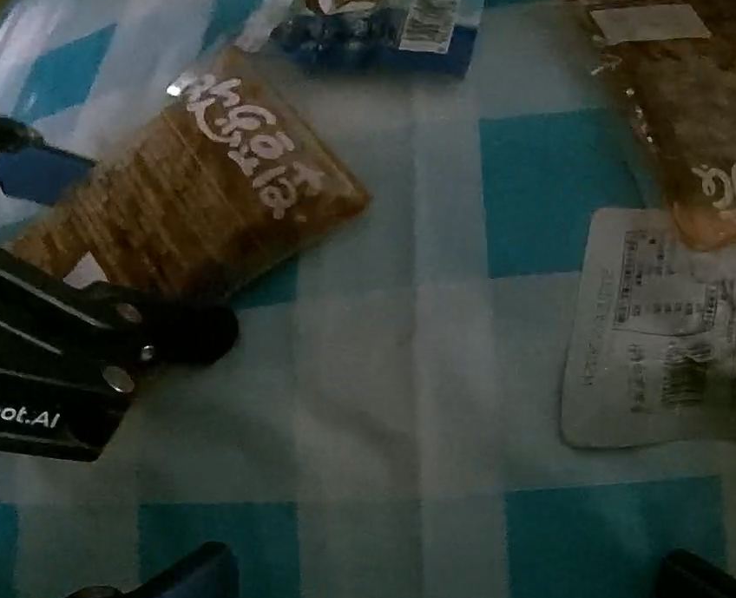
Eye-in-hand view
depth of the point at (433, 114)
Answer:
7.5 in
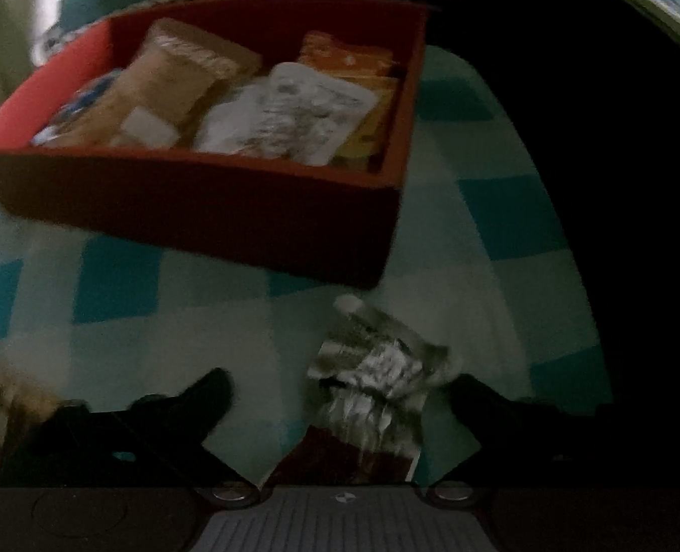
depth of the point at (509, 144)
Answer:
8.6 in
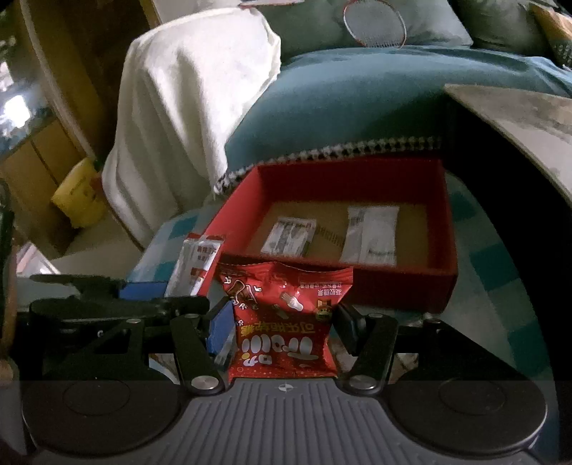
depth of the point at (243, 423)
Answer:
1.7 in
